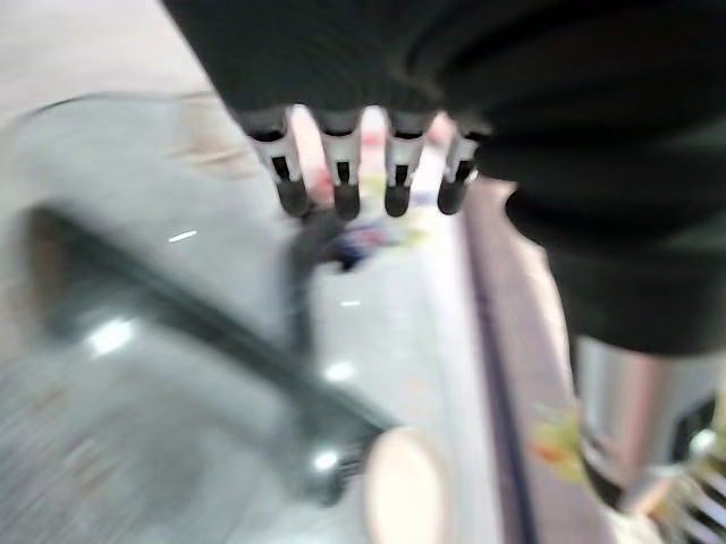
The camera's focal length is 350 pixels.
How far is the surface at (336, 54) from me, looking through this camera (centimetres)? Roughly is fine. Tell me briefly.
About 6 centimetres.
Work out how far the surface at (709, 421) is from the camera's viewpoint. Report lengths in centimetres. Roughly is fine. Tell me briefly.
Around 10 centimetres.
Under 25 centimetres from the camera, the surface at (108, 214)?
no
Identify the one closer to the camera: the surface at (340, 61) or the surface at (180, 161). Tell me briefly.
The surface at (340, 61), it seems.
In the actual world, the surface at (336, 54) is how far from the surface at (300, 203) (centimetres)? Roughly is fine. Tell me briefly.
roughly 15 centimetres
